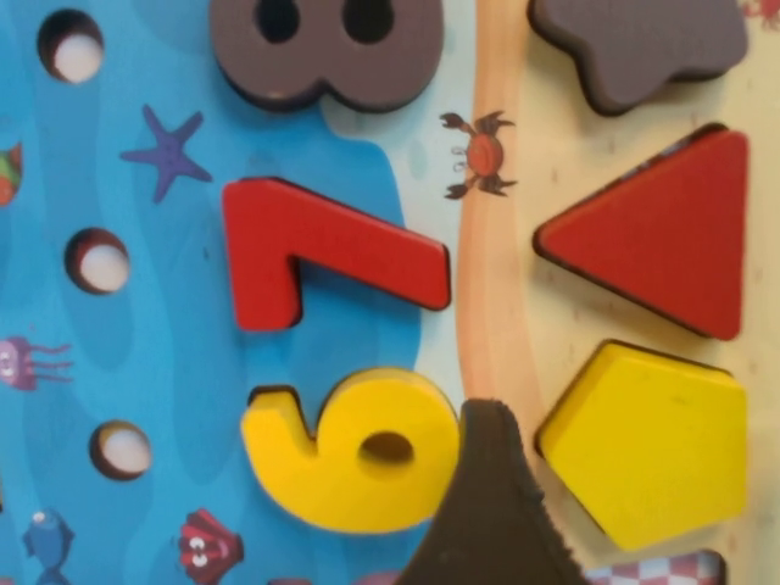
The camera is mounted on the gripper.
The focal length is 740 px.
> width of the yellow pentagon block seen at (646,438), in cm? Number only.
3.4
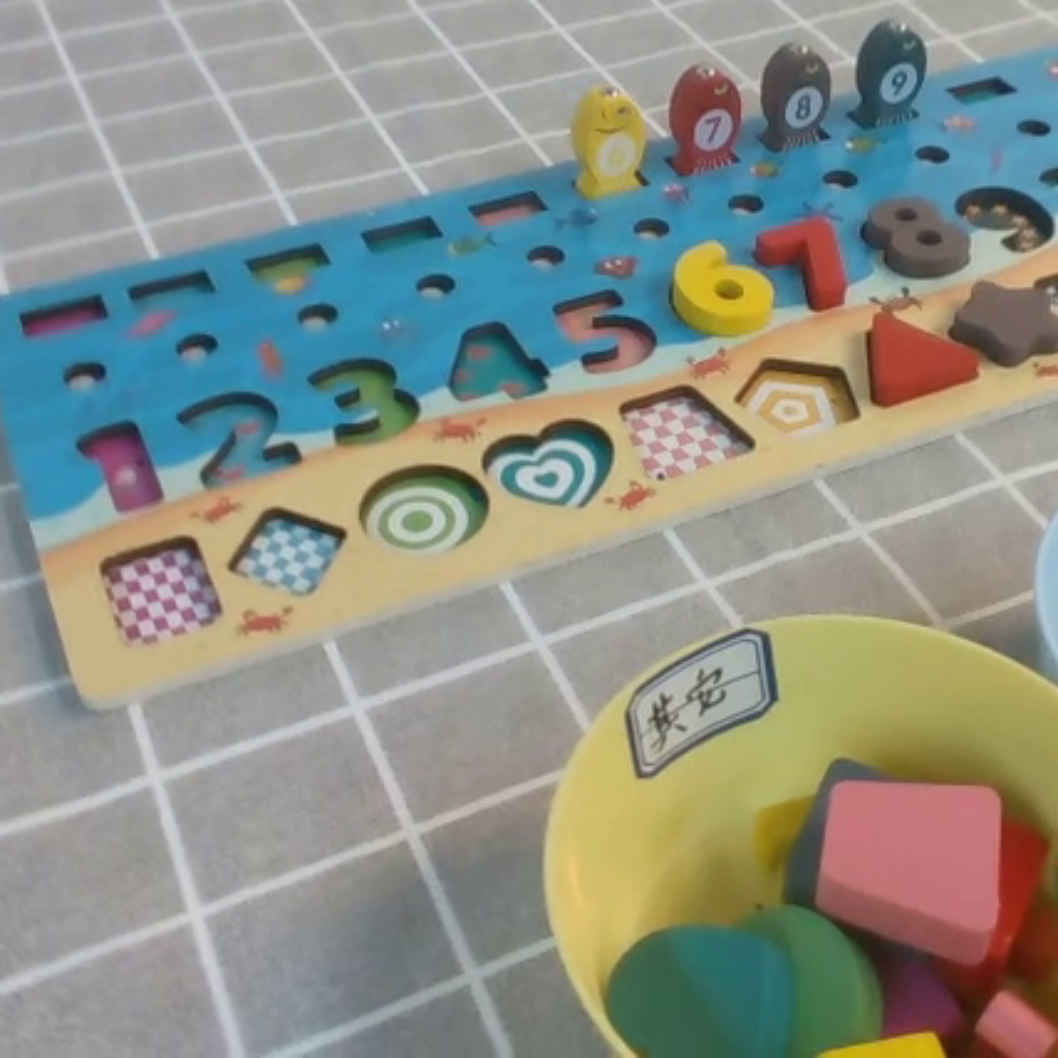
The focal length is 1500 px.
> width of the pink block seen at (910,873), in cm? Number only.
3.3
